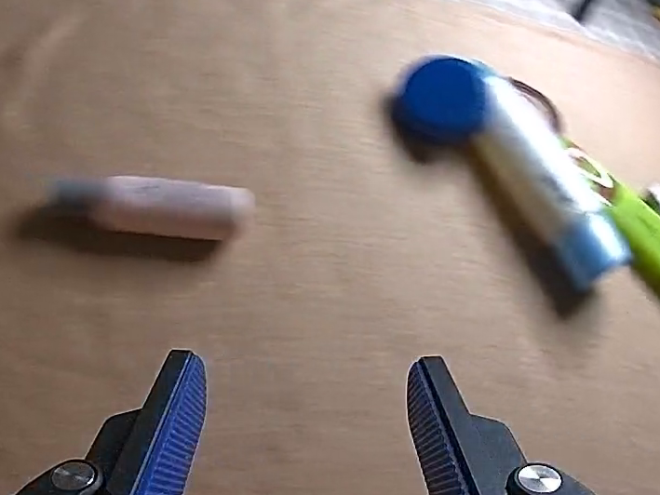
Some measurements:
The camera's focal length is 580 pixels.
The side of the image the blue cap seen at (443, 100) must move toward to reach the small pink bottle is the left.
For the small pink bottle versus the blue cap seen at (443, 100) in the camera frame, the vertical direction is down.
